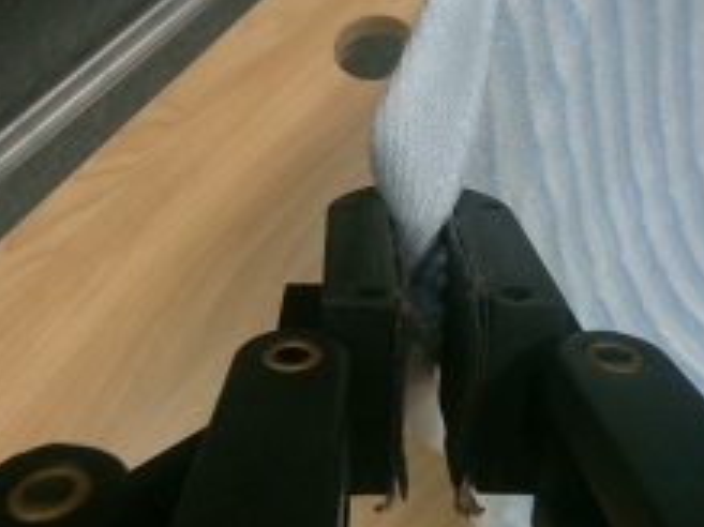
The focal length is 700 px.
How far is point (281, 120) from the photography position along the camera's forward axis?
407mm

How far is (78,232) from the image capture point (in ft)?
1.30

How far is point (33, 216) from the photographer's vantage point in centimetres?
40.2

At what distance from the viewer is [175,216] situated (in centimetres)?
39.2

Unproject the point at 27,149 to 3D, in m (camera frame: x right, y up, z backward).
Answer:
(-0.593, 0.209, -1.257)

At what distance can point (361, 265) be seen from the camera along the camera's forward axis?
0.09m

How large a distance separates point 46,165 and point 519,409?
51.35 inches

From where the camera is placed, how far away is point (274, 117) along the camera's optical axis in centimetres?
40.9

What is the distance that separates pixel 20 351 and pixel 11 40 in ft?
3.95

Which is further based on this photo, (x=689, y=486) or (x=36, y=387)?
(x=36, y=387)

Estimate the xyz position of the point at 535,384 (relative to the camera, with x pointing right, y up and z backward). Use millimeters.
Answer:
(20, -13, -79)

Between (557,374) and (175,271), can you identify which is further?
(175,271)

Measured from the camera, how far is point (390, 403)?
0.269 ft

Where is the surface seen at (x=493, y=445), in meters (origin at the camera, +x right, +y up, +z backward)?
(0.016, -0.021, -0.082)

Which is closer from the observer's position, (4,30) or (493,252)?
(493,252)

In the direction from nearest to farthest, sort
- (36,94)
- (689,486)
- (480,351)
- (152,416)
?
(689,486) < (480,351) < (152,416) < (36,94)

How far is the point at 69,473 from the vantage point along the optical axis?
0.06 metres

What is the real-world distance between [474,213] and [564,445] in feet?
0.13

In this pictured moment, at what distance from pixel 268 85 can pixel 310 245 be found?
0.11 metres

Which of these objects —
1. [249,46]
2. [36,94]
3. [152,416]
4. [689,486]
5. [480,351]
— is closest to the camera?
[689,486]

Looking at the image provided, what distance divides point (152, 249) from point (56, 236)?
60 mm

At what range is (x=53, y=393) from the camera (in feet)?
1.19

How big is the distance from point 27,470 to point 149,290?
0.33 m
